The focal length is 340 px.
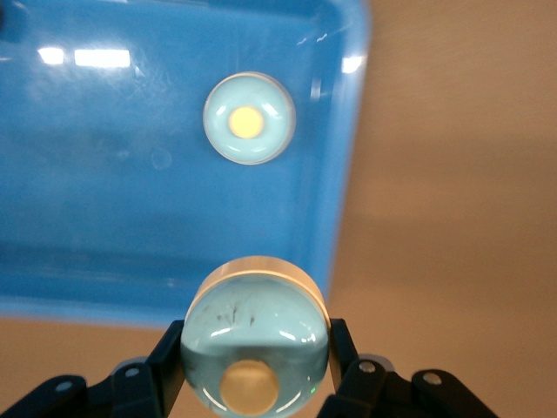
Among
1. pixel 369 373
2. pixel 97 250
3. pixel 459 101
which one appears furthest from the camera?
pixel 97 250

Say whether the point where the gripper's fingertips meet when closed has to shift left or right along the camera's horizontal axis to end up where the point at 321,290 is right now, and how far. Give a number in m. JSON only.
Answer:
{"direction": "right", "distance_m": 0.044}

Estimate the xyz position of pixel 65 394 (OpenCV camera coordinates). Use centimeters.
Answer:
(-6.4, 5.4, 9.9)

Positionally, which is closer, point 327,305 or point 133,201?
point 133,201

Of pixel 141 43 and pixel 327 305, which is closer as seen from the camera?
pixel 141 43

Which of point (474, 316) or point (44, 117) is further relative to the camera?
point (474, 316)

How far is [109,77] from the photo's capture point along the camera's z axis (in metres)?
0.25

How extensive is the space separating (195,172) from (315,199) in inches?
3.91

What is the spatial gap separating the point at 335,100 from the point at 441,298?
213 millimetres

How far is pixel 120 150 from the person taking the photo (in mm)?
265

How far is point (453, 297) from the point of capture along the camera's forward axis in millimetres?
316

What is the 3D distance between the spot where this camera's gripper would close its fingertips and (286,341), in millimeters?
49

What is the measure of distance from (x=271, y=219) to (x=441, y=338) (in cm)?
20.9

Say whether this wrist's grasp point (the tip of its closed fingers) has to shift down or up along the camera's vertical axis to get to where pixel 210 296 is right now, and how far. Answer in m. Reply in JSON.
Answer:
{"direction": "up", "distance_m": 0.026}

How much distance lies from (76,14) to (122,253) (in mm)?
186

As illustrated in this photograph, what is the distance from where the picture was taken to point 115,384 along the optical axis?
0.11 meters

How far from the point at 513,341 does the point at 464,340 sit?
50 millimetres

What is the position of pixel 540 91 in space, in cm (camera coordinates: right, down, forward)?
(20.5, -9.4, 26.2)

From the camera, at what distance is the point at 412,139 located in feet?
0.89

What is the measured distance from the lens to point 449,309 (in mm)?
320

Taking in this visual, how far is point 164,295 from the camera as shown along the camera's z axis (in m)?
0.29

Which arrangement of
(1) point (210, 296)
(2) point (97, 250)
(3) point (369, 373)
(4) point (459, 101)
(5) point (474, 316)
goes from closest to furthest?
1. (3) point (369, 373)
2. (1) point (210, 296)
3. (4) point (459, 101)
4. (2) point (97, 250)
5. (5) point (474, 316)

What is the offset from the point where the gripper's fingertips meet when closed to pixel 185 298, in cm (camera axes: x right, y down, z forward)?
(-7.2, 1.7, 13.1)

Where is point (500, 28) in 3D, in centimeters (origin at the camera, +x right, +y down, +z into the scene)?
(16.4, -13.6, 24.8)

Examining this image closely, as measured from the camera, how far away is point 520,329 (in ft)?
1.08

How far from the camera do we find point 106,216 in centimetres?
28.2

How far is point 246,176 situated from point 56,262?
0.19m
